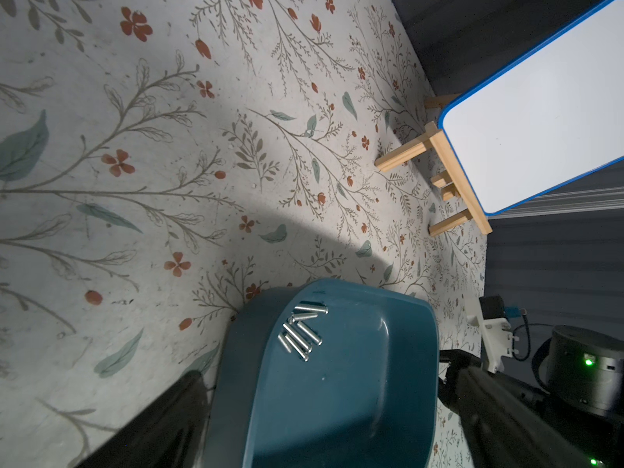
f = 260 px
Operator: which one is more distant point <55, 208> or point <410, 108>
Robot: point <410, 108>
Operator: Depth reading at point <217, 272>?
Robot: 18.8 cm
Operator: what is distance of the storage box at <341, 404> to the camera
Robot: 26.6 cm
